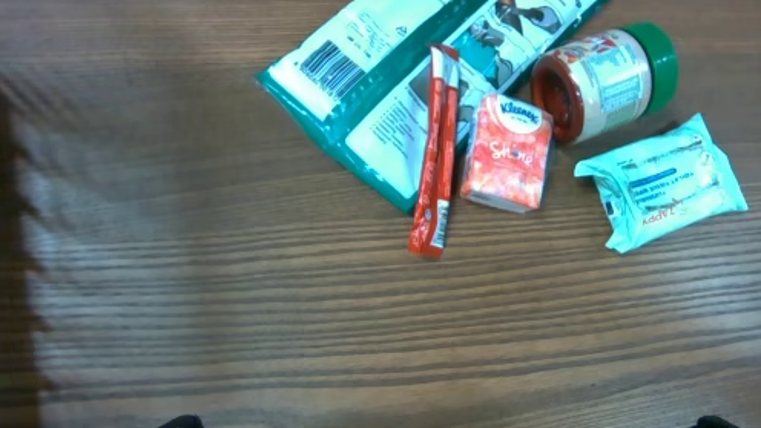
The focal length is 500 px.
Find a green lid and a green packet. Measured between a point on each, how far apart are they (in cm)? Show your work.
Green lid: at (651, 36), depth ≈ 34.0 cm
Green packet: at (347, 82), depth ≈ 34.5 cm
Gap in the image plane ≈ 21.2 cm
Depth gap = 34.5 - 34.0 = 0.5 cm
Total distance = sqrt(gap in the image plane^2 + depth gap^2) = sqrt(21.2^2 + 0.5^2) = 21.2 cm
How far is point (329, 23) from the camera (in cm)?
35.0
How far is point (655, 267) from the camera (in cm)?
38.6
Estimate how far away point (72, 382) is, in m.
0.30
